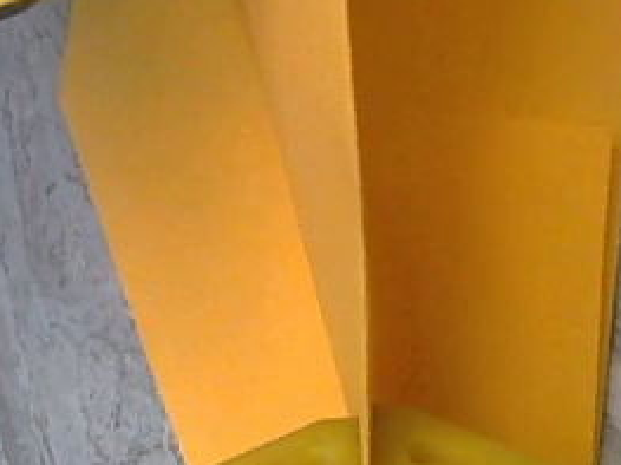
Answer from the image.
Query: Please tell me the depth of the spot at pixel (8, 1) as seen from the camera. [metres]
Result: It's roughly 0.099 m from the lens.
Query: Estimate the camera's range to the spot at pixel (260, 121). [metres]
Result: Looks like 0.112 m.
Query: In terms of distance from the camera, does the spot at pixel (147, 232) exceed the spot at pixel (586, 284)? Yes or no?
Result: yes
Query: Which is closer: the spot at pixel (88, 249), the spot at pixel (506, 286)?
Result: I'd say the spot at pixel (506, 286).
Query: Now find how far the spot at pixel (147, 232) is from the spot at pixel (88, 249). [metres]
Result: 0.021 m or so.
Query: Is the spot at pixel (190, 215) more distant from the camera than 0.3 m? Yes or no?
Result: no
